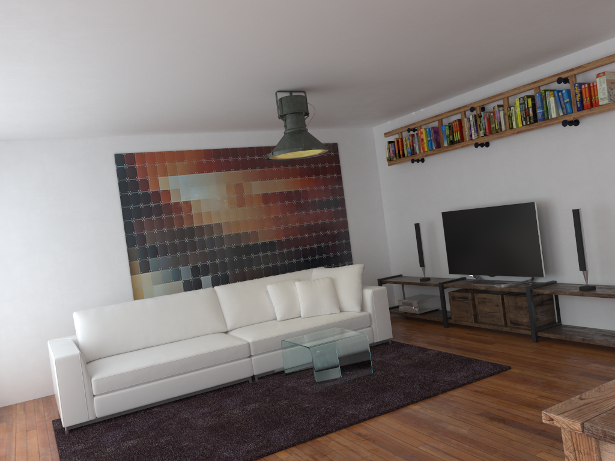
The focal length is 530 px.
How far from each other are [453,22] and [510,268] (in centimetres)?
269

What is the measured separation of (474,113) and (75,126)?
3.99 metres

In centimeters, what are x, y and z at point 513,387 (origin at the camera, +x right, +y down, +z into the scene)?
(147, 112, 379)

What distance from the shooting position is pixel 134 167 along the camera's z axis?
5.66m

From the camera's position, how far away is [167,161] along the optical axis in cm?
583

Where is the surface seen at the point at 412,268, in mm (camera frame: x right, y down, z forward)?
(1349, 488, 6816)

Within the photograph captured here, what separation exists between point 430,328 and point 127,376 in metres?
3.29

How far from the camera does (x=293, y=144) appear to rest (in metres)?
4.42

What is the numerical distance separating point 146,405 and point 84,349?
79 centimetres

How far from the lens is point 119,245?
5.56m

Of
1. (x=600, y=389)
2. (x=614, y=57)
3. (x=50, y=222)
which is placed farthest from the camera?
(x=50, y=222)

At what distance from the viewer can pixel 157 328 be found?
4850 mm

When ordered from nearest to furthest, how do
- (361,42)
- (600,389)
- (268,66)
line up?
(600,389), (361,42), (268,66)

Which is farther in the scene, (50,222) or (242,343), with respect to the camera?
(50,222)

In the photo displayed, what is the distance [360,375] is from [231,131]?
3.20m

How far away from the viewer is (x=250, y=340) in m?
4.70

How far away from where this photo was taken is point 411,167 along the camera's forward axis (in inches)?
260

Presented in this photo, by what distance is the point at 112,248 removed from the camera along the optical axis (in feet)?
18.2

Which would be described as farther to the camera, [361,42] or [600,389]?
[361,42]

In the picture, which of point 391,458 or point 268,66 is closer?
point 391,458

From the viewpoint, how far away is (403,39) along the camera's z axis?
3629 mm

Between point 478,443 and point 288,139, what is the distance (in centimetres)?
271

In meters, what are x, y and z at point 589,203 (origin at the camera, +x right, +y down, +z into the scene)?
(2.45, -0.23, 4.63)
